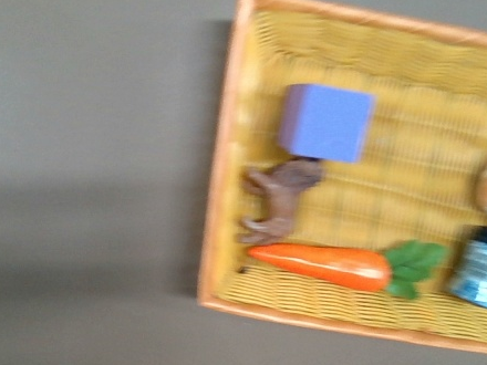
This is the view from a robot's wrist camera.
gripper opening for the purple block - 7.5 cm
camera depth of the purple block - 37.2 cm
